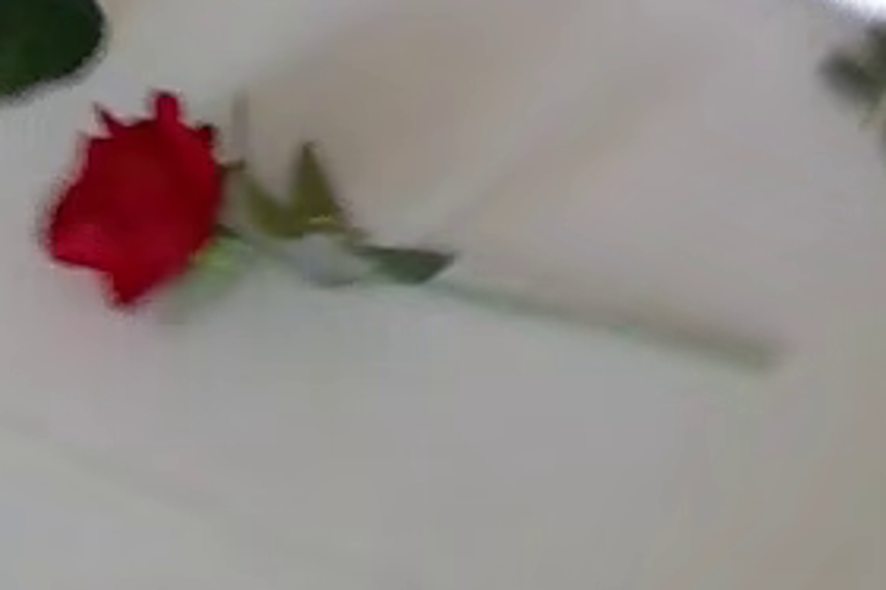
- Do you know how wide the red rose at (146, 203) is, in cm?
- 5.9 cm
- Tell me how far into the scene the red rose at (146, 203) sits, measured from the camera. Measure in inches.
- 19.3 in
